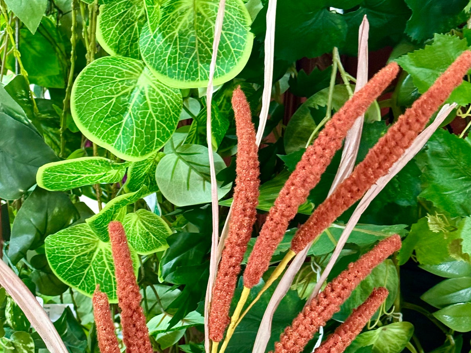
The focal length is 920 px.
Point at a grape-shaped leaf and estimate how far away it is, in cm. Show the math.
Location: (196, 39)
Opposite edges: (147, 64), (248, 14)
Size in the image = sqrt((248 - 147)**2 + (64 - 14)**2) = 113 px
Physical size ~ 9.5 cm
Distance = focal length * physical size / size in the image = 920 * 9.5 / 113 = 77.3 cm
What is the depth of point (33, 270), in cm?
99.8
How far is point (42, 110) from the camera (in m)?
1.027
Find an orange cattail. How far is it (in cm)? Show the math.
Location: (237, 219)
Opposite edges: (219, 341), (239, 87)
Size in the image = sqrt((239 - 219)**2 + (341 - 87)**2) = 255 px
Physical size ~ 18.6 cm
Distance = focal length * physical size / size in the image = 920 * 18.6 / 255 = 67.1 cm
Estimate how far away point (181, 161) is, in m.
0.915
